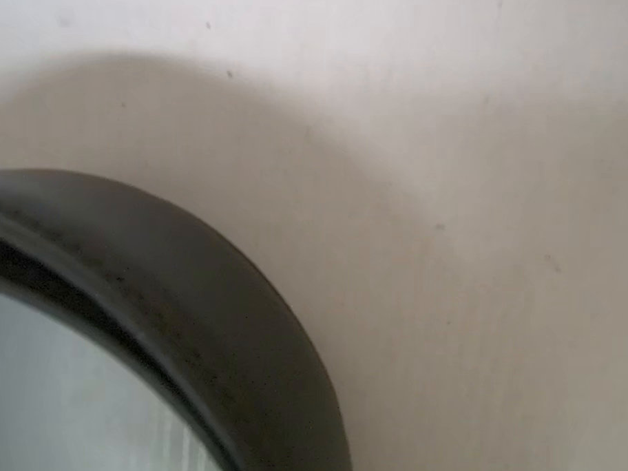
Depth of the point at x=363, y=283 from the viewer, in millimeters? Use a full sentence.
The point at x=363, y=283 appears at a camera distance of 100mm.
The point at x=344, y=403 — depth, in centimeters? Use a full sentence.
The point at x=344, y=403 sits 10.4cm from the camera.
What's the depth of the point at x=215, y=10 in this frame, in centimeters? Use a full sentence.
In camera coordinates, the point at x=215, y=10 has a depth of 9.9cm.
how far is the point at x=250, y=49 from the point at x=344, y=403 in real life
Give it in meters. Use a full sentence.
The point at x=344, y=403 and the point at x=250, y=49 sit about 0.074m from each other.
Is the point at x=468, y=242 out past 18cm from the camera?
no
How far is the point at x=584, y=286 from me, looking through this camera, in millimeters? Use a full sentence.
The point at x=584, y=286 has a depth from the camera of 92mm.
